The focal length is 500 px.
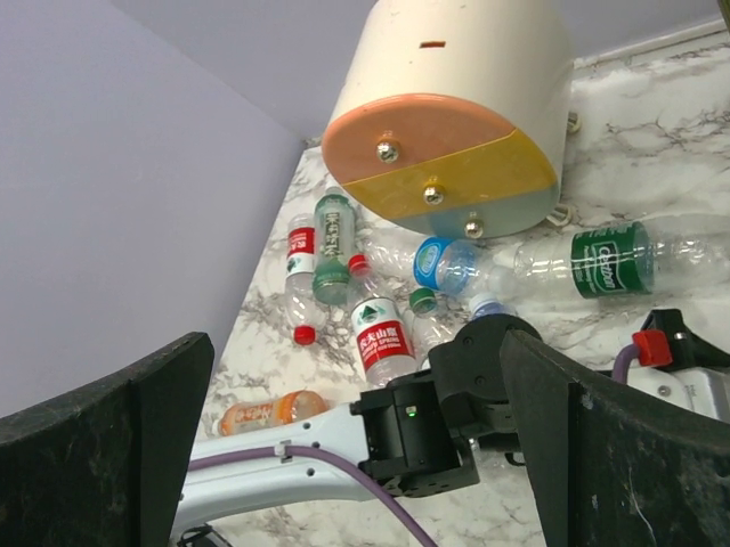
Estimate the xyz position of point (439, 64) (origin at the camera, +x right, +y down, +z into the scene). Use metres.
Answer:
(0.062, -0.174, 0.410)

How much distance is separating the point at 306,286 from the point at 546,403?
661 millimetres

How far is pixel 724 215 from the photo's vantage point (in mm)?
433

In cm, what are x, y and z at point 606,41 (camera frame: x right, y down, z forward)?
(29.5, -28.4, 59.4)

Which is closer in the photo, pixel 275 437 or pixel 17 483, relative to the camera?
pixel 17 483

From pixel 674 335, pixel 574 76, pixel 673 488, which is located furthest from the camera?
pixel 574 76

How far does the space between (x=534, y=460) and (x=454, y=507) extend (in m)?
0.429

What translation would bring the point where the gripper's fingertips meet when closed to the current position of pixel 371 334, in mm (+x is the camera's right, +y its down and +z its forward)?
(11, 54, 444)

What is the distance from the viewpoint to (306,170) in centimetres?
101.4

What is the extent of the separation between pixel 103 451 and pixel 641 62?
656mm

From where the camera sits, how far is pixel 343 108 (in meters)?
0.461

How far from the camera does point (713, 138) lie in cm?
46.7

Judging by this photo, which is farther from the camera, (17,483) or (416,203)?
(416,203)

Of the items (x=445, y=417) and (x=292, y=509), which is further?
(x=292, y=509)

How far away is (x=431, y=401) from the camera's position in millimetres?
336

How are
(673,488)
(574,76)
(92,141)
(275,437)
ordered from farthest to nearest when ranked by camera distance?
1. (92,141)
2. (574,76)
3. (275,437)
4. (673,488)

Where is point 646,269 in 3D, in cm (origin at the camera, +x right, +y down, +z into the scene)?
(24.1, -0.3, 41.5)

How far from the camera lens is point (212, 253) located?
969mm

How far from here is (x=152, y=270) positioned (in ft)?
2.927

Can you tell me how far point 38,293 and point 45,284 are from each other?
17mm

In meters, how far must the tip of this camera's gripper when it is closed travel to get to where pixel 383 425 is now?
0.208

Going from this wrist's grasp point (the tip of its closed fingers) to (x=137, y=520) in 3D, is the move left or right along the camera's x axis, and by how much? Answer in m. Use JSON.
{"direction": "left", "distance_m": 0.044}

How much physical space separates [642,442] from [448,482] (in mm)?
294

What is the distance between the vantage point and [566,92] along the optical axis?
503mm

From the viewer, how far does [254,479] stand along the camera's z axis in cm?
33.3

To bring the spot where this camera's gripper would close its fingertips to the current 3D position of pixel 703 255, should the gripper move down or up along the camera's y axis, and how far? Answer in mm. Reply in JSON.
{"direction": "up", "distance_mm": 34}

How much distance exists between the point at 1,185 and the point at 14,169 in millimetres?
30
